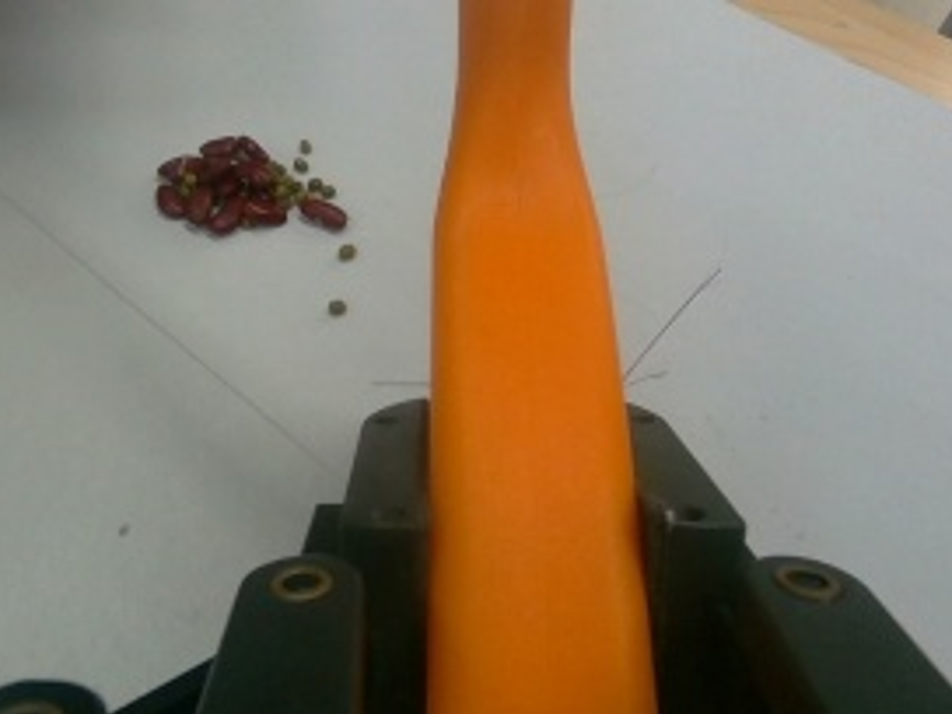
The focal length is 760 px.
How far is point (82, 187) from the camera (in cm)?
25.5
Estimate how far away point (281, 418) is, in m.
0.212
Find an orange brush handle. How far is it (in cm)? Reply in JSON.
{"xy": [540, 708], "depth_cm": 7.2}
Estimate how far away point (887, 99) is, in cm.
31.7
